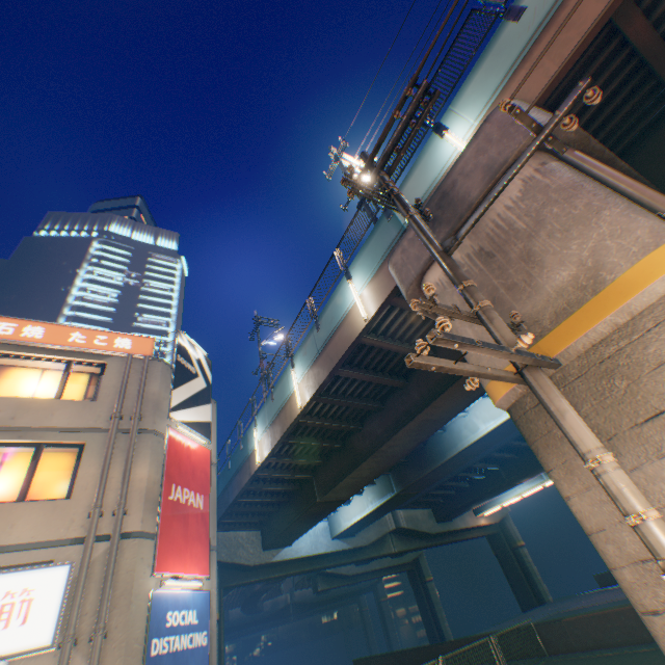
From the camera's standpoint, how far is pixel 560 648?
38.5 feet

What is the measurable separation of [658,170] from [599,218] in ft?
16.6

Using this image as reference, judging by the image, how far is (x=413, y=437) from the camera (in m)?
14.2

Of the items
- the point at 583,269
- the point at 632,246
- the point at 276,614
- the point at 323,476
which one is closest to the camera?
the point at 632,246

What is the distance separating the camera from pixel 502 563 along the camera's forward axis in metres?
34.4

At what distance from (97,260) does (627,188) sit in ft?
205

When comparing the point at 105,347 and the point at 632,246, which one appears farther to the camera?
the point at 105,347

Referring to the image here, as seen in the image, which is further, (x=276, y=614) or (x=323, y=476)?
(x=276, y=614)

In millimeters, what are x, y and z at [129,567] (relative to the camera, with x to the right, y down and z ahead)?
(-5107, 5917, 8359)

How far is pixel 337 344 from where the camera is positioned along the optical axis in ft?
38.3

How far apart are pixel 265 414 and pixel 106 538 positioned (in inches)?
333

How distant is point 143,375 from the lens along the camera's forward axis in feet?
38.1

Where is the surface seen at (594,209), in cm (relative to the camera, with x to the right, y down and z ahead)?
(370, -174, 469)

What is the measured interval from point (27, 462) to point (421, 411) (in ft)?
40.3

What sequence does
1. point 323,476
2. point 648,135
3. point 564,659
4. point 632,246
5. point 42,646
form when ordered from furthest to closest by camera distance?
point 323,476 > point 564,659 > point 648,135 > point 42,646 > point 632,246

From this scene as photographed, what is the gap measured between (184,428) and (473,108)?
1345 cm

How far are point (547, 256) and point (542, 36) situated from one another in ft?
16.7

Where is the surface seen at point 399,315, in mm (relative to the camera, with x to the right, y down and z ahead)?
(2198, -562, 10906)

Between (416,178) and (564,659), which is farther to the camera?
(564,659)

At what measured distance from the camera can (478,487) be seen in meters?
27.6

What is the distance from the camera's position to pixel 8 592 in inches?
278

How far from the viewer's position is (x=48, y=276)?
45.3 meters

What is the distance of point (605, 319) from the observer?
4340mm
